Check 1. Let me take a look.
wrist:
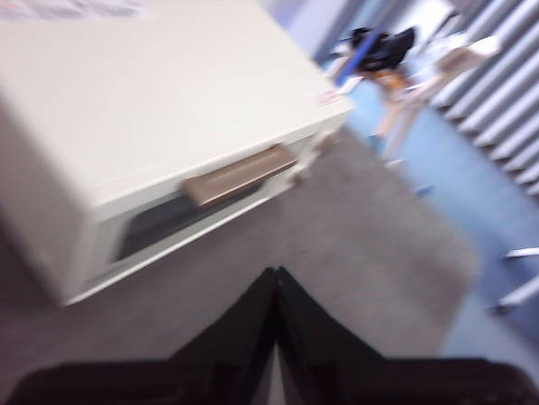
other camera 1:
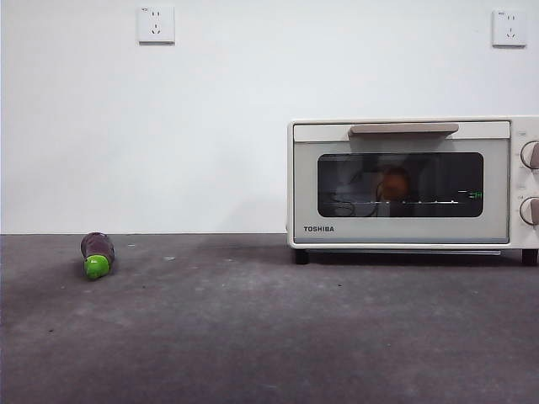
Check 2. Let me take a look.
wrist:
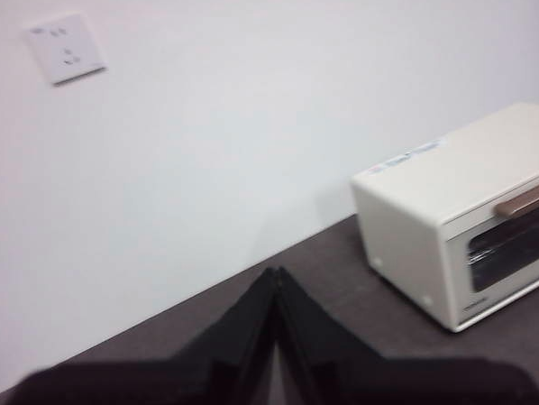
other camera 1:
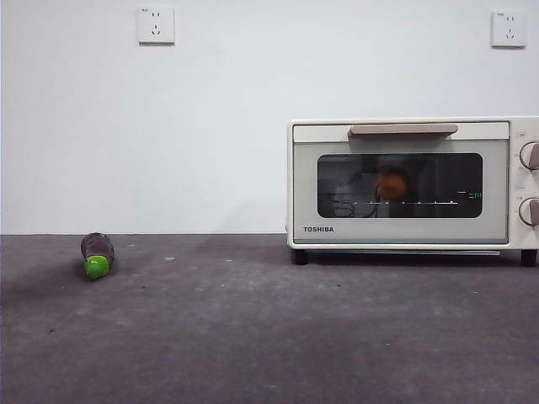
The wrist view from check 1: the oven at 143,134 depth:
323 mm
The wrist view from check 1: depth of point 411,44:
1830 mm
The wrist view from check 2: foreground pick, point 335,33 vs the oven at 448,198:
The oven at 448,198
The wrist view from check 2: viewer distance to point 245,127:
771 mm
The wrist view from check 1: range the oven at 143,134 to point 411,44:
1800 mm
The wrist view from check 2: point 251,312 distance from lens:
99 mm
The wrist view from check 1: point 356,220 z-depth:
702 mm
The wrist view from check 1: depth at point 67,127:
296 mm
